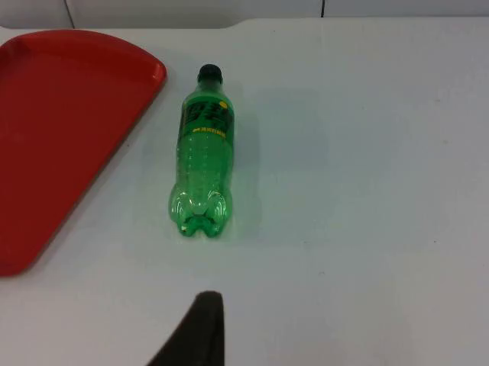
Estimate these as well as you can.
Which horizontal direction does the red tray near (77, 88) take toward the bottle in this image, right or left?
Right
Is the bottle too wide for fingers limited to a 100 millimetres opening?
No
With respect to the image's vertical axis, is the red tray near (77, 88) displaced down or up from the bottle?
Up
